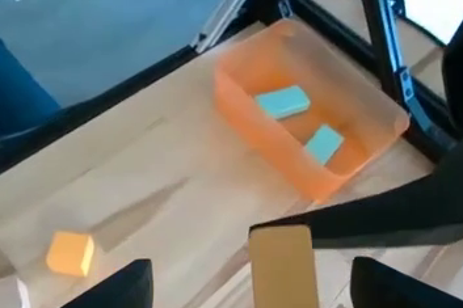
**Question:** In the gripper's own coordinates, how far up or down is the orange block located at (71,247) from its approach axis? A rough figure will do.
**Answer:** down by 11 centimetres

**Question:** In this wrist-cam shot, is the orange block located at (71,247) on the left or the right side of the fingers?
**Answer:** left

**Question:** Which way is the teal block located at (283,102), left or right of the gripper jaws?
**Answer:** right

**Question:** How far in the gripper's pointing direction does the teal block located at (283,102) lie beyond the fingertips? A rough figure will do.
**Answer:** 41 centimetres

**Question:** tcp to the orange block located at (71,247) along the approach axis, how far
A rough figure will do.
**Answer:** 23 centimetres

